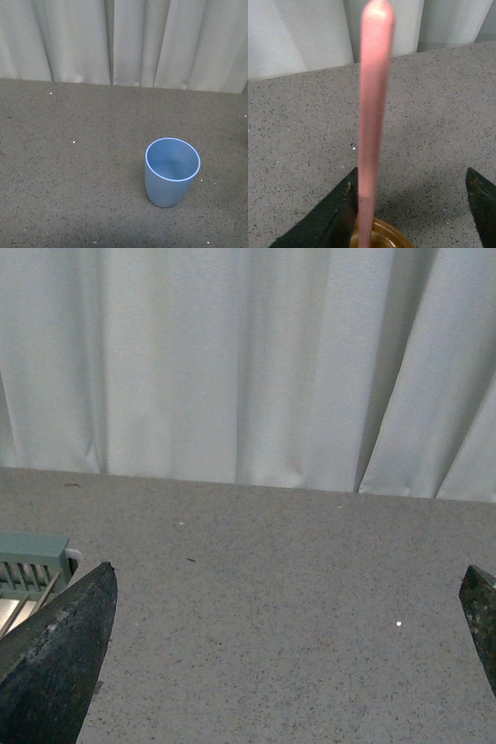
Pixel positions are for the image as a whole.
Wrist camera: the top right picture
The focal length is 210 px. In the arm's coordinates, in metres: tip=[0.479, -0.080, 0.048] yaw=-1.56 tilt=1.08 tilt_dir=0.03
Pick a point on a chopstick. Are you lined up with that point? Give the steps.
Chopstick: at (375, 103)
Spot straight below the gripper: (400, 217)
Offset right in the image: about -0.011 m
Offset up in the image: about -0.002 m
Image right, in the arm's axes = (cos(yaw), sin(yaw)) = (cos(-1.56), sin(-1.56)) = (0.011, -1.000)
Image up, in the arm's axes = (-sin(yaw), cos(yaw)) = (1.000, 0.011)
Move = offset right * image right + offset up * image up = -0.011 * (0.011, -1.000) + (-0.002) * (1.000, 0.011) = (-0.002, 0.011) m
Goal = tip + move = (0.479, -0.080) + (-0.002, 0.011) = (0.477, -0.069) m
Distance to move = sqrt((-0.002)^2 + 0.011^2) = 0.011 m
Lined up (within 0.02 m)? 0.011 < 0.02, so yes
